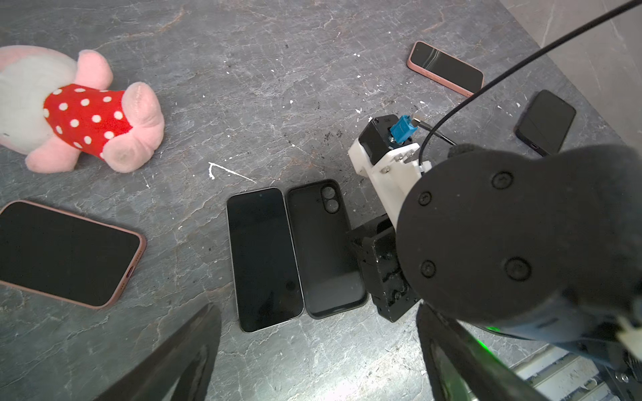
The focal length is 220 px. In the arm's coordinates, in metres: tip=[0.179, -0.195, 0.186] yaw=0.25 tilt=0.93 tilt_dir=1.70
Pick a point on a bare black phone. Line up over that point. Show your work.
Bare black phone: pixel (264, 258)
Spot straight below the gripper: (295, 312)
Gap right in the image ≈ -0.039 m
Gap up in the image ≈ 0.054 m
Image right, in the arm's axes = (cos(yaw), sin(yaw)) = (cos(0.25), sin(0.25)) = (0.969, 0.247)
Image up, in the arm's axes = (-sin(yaw), cos(yaw)) = (-0.247, 0.969)
Move = gap right × image right + gap up × image up = -0.039 × (0.969, 0.247) + 0.054 × (-0.247, 0.969) = (-0.051, 0.043) m
Target = tip + move = (0.179, -0.195) + (-0.051, 0.043) = (0.128, -0.152) m
Length of the move = √((-0.051)² + 0.043²) = 0.067 m
Lined up to begin with (within 0.02 m)? 0.067 ≥ 0.02, so no
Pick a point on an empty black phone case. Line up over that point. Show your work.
Empty black phone case: pixel (324, 250)
Spot straight below the gripper: (295, 312)
Gap right in the image ≈ 0.033 m
Gap up in the image ≈ 0.065 m
Image right, in the arm's axes = (cos(yaw), sin(yaw)) = (cos(0.25), sin(0.25)) = (0.969, 0.247)
Image up, in the arm's axes = (-sin(yaw), cos(yaw)) = (-0.247, 0.969)
Move = gap right × image right + gap up × image up = 0.033 × (0.969, 0.247) + 0.065 × (-0.247, 0.969) = (0.016, 0.071) m
Target = tip + move = (0.179, -0.195) + (0.016, 0.071) = (0.195, -0.124) m
Length of the move = √(0.016² + 0.071²) = 0.073 m
Lined up to begin with (within 0.02 m)? 0.073 ≥ 0.02, so no
